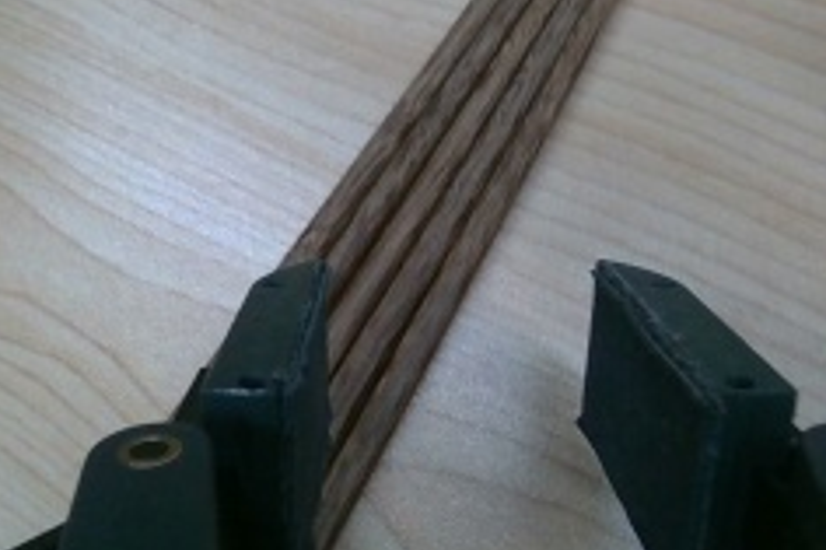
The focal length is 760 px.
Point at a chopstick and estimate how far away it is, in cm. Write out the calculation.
Position in the image: (404, 229)
Edge pixels: (356, 169), (493, 240)
Size in the image = √((493 - 356)² + (240 - 169)²) = 154 px
True size ≈ 2.7 cm
Distance = focal length · true size / size in the image = 760 · 2.7 / 154 = 13.3 cm
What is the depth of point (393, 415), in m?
0.120
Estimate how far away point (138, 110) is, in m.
0.147
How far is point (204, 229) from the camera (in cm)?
13.7
